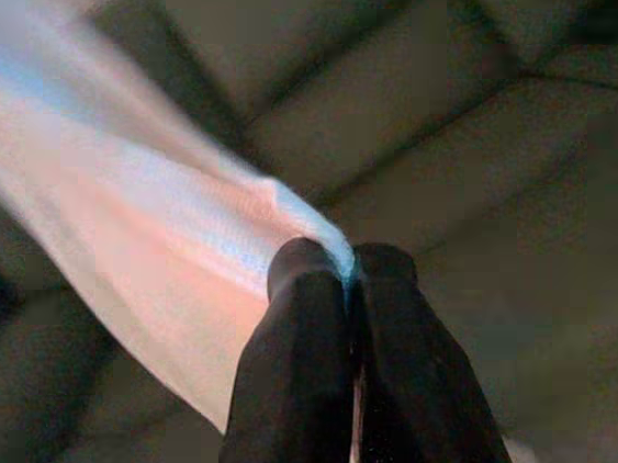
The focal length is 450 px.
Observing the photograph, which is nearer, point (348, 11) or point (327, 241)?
point (327, 241)

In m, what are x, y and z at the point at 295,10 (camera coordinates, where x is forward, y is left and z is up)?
(0.837, 0.025, 0.417)

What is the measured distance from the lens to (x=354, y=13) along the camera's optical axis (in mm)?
865

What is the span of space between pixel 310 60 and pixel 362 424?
89.9 cm

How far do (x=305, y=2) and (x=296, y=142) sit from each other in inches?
10.18

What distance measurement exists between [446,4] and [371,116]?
265 mm

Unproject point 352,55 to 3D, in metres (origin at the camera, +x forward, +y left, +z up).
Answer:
(0.878, -0.086, 0.349)

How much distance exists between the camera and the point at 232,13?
829 mm

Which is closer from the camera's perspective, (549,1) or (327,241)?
(327,241)

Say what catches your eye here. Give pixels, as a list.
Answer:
- white cloth [154, 259]

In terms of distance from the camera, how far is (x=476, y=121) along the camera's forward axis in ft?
2.616

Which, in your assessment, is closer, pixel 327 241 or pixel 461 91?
pixel 327 241

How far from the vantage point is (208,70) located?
0.866 meters

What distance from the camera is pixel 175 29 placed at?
0.839 m

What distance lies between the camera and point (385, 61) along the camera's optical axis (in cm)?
85.7

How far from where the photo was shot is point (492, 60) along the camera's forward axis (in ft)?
2.806

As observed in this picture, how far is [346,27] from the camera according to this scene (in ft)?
2.867

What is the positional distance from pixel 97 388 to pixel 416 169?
72.1cm
